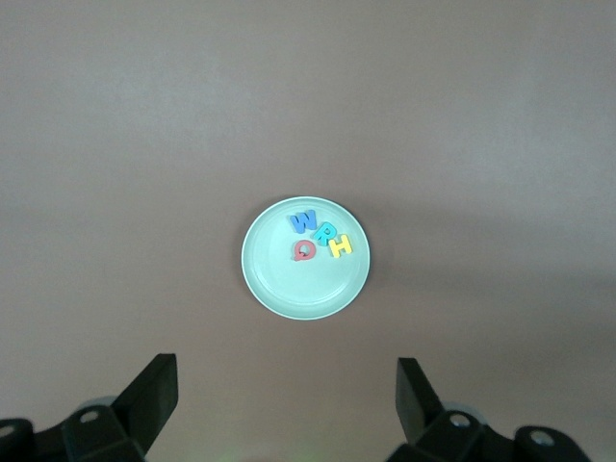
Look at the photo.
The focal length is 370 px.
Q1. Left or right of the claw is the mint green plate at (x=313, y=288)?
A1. Right.

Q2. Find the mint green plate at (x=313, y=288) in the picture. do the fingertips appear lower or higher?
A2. Lower.

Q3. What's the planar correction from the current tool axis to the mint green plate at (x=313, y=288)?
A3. Right by 13mm, down by 64mm.

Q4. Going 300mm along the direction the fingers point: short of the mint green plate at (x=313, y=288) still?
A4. Yes.

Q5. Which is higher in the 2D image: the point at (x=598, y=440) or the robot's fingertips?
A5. The robot's fingertips.

